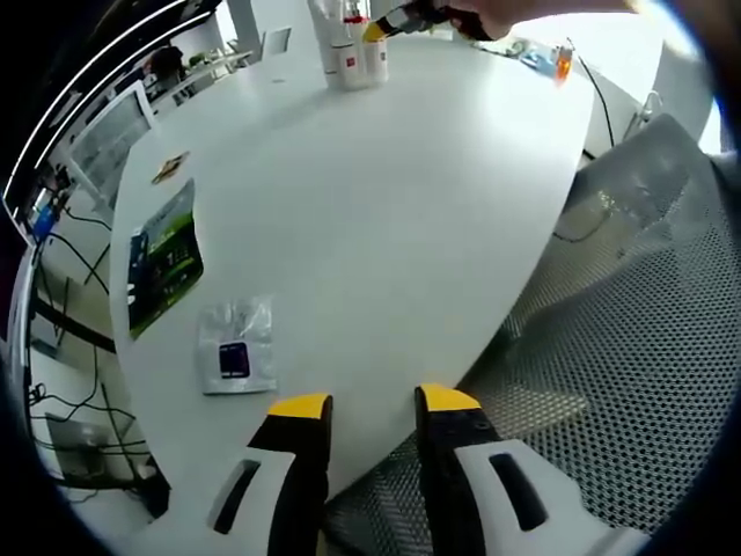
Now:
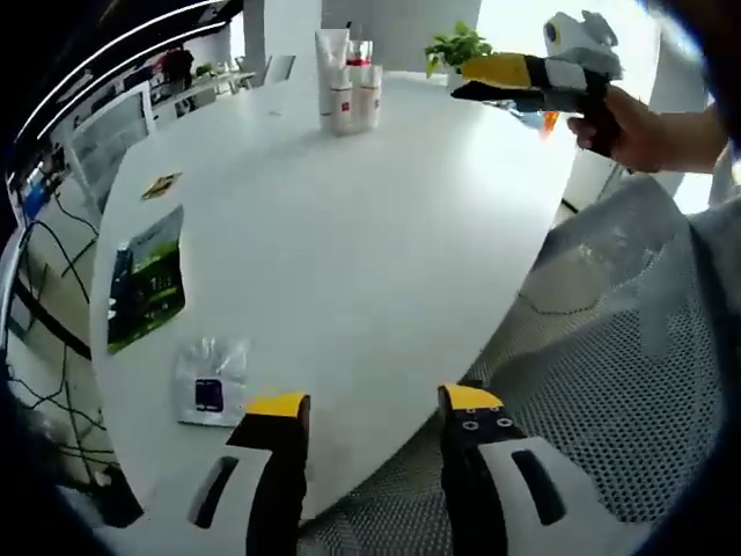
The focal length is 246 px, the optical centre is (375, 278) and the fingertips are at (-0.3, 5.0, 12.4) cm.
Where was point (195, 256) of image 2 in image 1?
[210, 225]
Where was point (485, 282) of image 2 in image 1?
[509, 238]
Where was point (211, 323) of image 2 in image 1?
[231, 285]
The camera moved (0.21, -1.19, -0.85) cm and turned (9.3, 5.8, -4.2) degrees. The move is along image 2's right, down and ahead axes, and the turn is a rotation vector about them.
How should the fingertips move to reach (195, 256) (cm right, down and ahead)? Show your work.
In image 1: (210, 225)
Lens distortion: too large to triangulate
Estimated depth ≈ 18.7 cm
Right of the camera ≈ -17.1 cm
Down from the camera ≈ -2.0 cm
From the fingertips = (right, down, depth) - fingertips = (-17.1, -2.0, 18.7) - (-0.3, 5.0, 12.4) = (-16.8, -7.0, 6.3) cm
Between the fingers? no
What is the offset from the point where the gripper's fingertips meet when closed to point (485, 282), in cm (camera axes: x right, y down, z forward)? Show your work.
In image 1: (509, 238)
Lens distortion: too large to triangulate
Estimated depth ≈ 19.7 cm
Right of the camera ≈ 9.5 cm
Down from the camera ≈ 0.3 cm
From the fingertips = (right, down, depth) - fingertips = (9.5, 0.3, 19.7) - (-0.3, 5.0, 12.4) = (9.8, -4.7, 7.3) cm
Between the fingers? no
